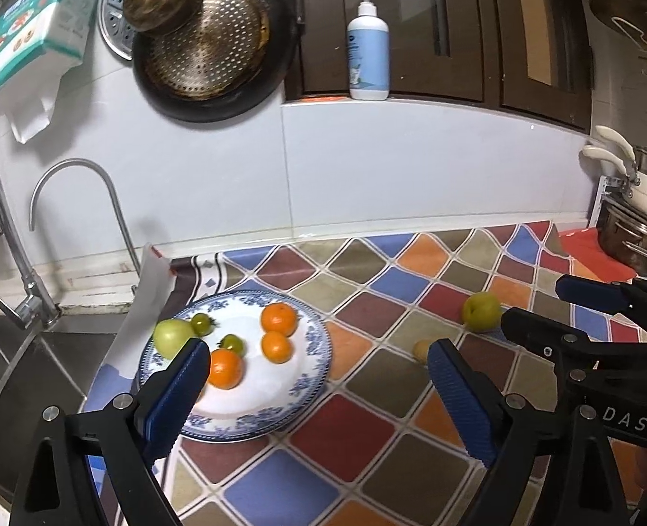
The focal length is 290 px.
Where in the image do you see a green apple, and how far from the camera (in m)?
[170, 336], 0.274 m

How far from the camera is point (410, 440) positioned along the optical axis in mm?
210

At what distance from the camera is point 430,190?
1.451 ft

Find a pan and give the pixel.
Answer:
(212, 49)

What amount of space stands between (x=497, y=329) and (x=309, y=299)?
0.831ft

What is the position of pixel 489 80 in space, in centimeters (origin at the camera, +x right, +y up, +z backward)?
(31.8, 34.6, -40.7)

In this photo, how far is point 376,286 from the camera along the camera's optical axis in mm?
408

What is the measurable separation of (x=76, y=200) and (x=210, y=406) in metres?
0.423

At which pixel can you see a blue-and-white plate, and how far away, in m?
[308,366], 0.282 m

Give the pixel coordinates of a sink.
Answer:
(14, 366)

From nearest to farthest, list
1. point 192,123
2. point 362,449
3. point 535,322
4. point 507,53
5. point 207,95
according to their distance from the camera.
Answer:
1. point 535,322
2. point 362,449
3. point 207,95
4. point 192,123
5. point 507,53

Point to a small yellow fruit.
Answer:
(422, 350)

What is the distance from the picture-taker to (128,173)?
36.2 centimetres

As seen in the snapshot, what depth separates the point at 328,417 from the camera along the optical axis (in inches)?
9.35

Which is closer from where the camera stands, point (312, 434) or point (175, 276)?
point (312, 434)

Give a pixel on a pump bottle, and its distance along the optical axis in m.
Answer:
[368, 52], 0.328 m

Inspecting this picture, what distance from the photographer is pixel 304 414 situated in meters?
0.242

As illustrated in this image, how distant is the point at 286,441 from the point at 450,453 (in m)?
0.143

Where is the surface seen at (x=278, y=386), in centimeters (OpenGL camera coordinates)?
(-4.4, -12.2, -26.6)

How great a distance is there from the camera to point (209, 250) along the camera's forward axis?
432mm

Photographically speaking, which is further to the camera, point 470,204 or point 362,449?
point 470,204

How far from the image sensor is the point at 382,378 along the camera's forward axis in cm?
27.3

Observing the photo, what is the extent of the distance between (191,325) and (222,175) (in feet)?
0.705
